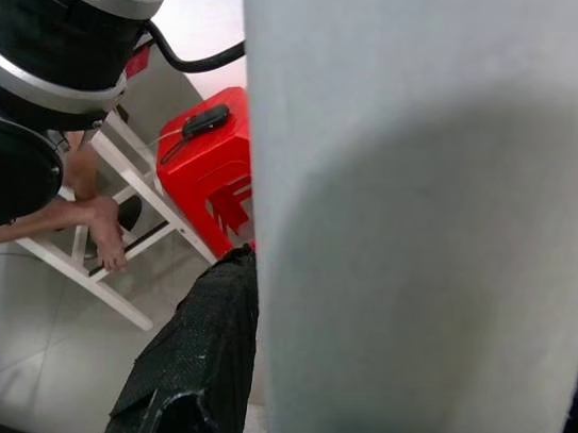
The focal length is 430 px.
**Question:** Is the distance from the camera to pixel <155, 354> greater than the distance to the red box at <216, 177>?
**Answer:** No

**Question:** between pixel <175, 348> and pixel <95, 55> which is further from camera
**Answer:** pixel <95, 55>

**Question:** How far back from the lens is pixel <200, 362>? (Unit: centimetres)
**Answer:** 6.4

